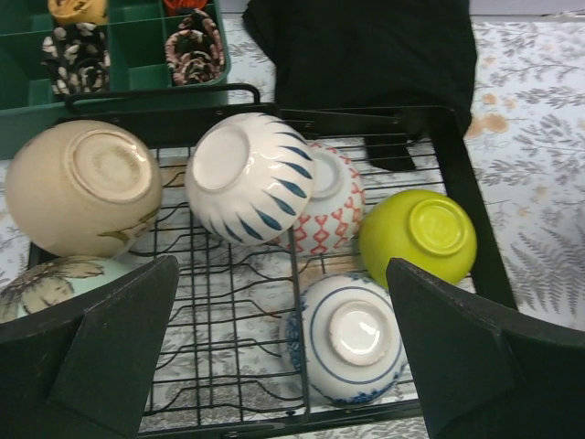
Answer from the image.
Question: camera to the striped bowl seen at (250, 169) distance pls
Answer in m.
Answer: 0.255 m

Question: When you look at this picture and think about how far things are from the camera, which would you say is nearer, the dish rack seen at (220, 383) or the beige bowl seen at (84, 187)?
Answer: the beige bowl

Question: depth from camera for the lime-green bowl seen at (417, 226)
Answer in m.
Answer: 0.306 m

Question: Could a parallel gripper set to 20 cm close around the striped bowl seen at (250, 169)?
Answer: yes

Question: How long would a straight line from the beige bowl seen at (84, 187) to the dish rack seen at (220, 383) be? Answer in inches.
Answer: 8.1 in

